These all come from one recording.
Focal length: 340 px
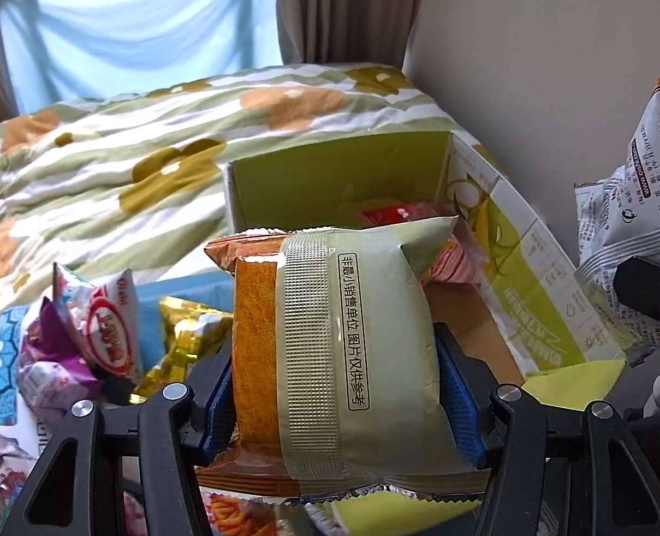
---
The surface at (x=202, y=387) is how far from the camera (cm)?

8.2

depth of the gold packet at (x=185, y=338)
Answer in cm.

26.1

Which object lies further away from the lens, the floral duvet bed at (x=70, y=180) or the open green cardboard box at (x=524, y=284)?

floral duvet bed

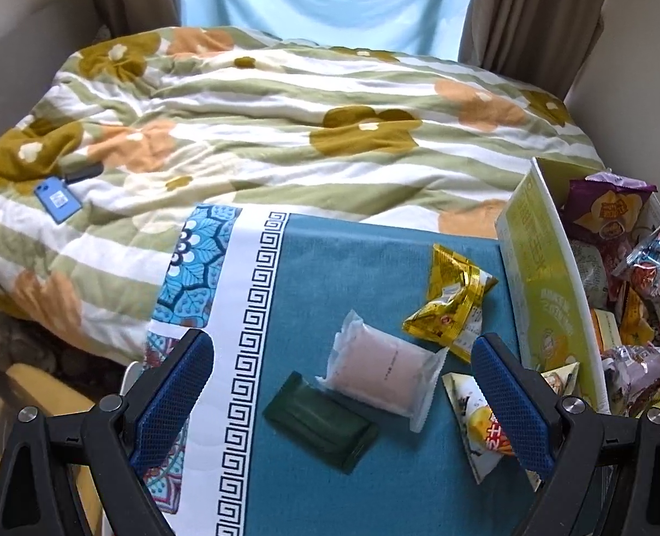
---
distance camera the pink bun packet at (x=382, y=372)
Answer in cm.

27.7

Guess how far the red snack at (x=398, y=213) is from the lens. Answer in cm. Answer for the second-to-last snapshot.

31.4

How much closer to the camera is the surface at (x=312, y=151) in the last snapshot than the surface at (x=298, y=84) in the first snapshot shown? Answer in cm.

23.9

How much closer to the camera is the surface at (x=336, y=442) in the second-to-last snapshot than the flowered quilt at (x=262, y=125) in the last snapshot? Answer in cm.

68.9

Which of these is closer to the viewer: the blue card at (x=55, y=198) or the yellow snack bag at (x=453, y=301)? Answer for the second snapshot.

yellow snack bag

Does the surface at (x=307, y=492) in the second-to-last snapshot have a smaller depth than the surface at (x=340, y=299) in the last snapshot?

Yes

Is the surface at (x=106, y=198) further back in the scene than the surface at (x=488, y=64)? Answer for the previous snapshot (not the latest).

No

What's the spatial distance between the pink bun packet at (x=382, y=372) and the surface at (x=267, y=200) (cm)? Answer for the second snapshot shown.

45.2

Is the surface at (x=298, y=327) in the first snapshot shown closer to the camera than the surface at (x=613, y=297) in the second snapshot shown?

Yes

